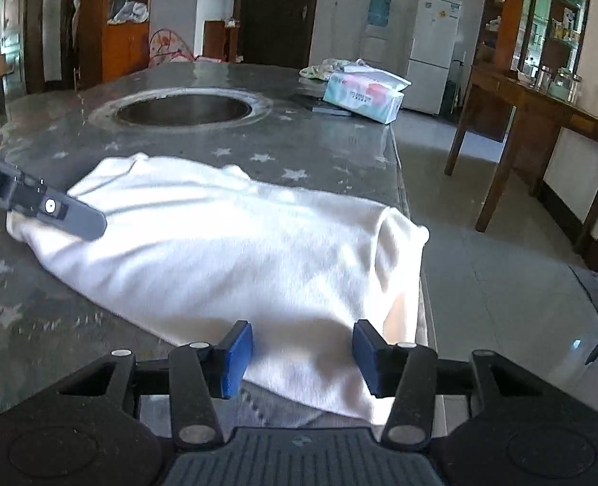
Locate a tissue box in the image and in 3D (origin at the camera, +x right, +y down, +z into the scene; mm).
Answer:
(363, 97), at (106, -240, 548)

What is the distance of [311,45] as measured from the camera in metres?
3.964

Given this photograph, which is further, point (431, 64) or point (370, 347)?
point (431, 64)

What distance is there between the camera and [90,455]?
0.139ft

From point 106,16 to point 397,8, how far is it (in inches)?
124.73

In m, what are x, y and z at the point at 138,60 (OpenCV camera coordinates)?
(-1.725, -1.960, 3.192)

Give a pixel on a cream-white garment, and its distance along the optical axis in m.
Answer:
(215, 248), 0.208 m

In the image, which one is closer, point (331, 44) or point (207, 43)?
point (207, 43)

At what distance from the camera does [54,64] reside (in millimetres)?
3392

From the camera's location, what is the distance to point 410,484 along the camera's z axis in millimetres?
42

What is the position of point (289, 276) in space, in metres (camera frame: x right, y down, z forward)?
(-0.005, 0.018, 0.193)

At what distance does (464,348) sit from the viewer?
41.11 inches

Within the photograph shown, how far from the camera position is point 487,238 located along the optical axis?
1628 millimetres

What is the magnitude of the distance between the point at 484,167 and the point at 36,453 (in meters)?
2.990

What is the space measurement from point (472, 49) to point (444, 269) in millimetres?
3593

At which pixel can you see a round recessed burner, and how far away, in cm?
(185, 106), 55.8 cm

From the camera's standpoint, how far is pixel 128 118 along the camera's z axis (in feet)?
1.602

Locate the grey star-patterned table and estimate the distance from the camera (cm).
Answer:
(339, 152), 42.6 cm

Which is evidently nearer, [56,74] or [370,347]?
[370,347]

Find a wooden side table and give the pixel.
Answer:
(536,113)

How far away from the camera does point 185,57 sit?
314.4cm

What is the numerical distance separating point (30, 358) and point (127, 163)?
0.192m
